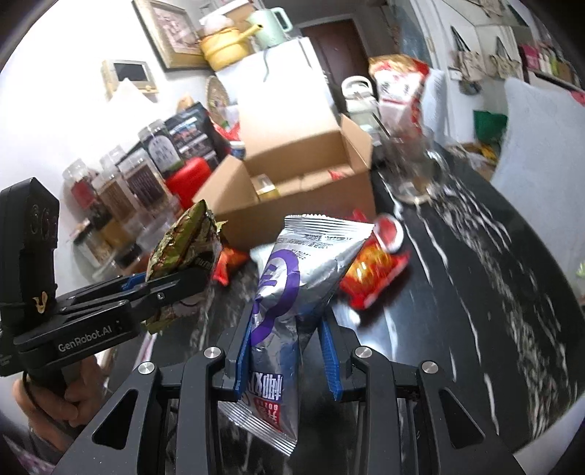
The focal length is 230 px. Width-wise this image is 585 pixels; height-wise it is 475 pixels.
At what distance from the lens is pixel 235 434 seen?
0.16 m

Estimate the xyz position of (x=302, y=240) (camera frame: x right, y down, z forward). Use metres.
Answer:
(0.007, -0.004, 0.114)

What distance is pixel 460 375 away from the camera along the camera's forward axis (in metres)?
0.13

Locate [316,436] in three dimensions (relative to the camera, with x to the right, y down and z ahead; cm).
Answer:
(2.5, 16.1, 14.4)

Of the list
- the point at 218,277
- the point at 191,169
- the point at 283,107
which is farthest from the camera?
the point at 283,107

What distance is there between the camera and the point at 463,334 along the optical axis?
15.5 cm

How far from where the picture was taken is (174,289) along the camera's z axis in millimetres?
127

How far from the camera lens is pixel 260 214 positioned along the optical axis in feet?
1.02

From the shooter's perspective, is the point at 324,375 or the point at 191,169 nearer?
the point at 324,375

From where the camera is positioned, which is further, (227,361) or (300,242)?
(300,242)

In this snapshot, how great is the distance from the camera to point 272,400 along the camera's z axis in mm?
81

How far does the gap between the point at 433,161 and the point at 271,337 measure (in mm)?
302

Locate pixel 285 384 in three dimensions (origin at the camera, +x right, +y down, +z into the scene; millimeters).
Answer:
(-1, 58, 84)

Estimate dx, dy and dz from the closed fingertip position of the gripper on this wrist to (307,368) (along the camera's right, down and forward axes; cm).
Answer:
(1.8, 8.0, 6.9)

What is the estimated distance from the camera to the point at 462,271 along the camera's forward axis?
201 mm

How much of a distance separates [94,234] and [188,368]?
441 mm

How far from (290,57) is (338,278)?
118.2cm

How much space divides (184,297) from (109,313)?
0.195 ft

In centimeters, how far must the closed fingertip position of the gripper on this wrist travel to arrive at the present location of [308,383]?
10.8

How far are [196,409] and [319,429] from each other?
157mm

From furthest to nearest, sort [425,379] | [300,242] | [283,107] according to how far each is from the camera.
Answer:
[283,107], [300,242], [425,379]

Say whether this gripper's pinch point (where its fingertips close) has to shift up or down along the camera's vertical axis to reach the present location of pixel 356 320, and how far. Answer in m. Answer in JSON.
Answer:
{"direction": "down", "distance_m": 0.037}

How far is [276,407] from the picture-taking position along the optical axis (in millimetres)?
80

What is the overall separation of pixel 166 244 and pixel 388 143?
11.53 inches

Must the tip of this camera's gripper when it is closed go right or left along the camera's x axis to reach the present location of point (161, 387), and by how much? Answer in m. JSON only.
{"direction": "left", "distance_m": 0.046}

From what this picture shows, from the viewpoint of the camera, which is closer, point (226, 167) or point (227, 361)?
point (227, 361)

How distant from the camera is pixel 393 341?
18.5 cm
